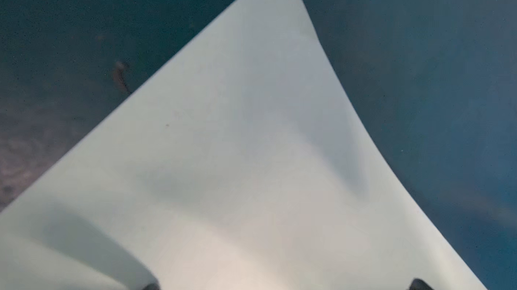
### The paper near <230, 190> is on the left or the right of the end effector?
left

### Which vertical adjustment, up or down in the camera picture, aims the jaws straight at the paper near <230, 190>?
up

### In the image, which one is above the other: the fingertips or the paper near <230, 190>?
the paper near <230, 190>

